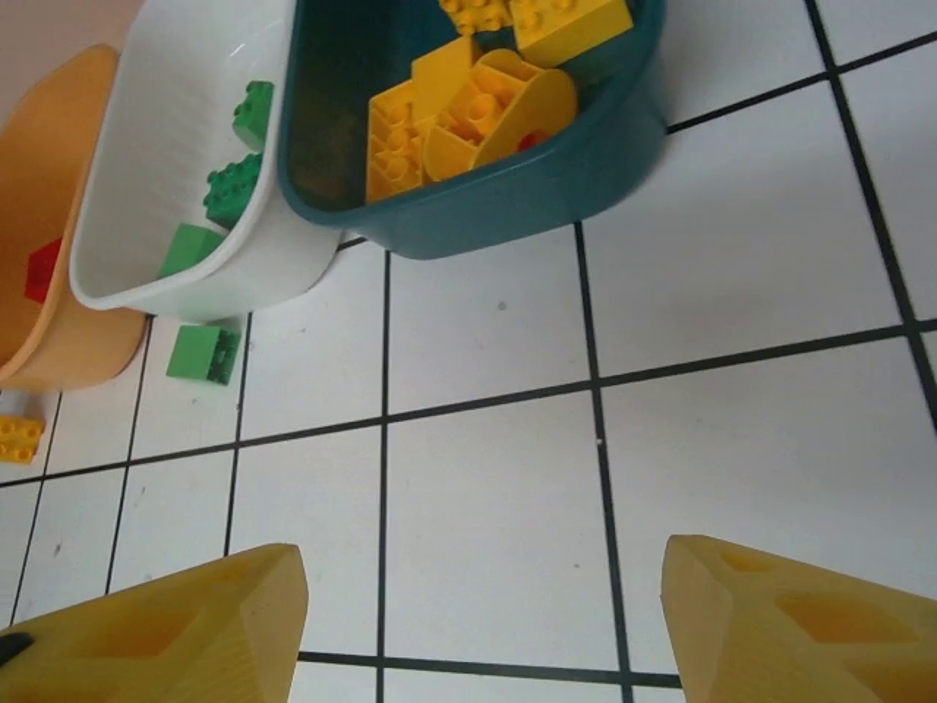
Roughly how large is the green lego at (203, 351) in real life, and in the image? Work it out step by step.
Real size ≈ 3.1 cm
Opposite edges: (197, 379), (209, 325)
Apparent size = sqrt((209 - 197)^2 + (379 - 325)^2) = 55 px
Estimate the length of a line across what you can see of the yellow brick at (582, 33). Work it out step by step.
Real size ≈ 4.7 cm
Opposite edges: (516, 33), (621, 33)
Apparent size = 621 - 516 = 105 px
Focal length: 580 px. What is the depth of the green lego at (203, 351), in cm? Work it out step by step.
Distance from the camera = focal length * real size / apparent size = 580 * 3.1 / 55 = 32.7 cm
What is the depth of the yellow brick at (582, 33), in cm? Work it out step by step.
Distance from the camera = focal length * real size / apparent size = 580 * 4.7 / 105 = 26.0 cm
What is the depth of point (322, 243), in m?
0.297
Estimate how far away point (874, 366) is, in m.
0.176
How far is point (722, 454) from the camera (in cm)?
19.1
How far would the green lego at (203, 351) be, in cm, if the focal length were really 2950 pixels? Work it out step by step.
Distance from the camera = focal length * real size / apparent size = 2950 * 3.1 / 55 = 166.3 cm
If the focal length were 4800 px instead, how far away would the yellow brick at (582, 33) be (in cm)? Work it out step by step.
Distance from the camera = focal length * real size / apparent size = 4800 * 4.7 / 105 = 214.9 cm
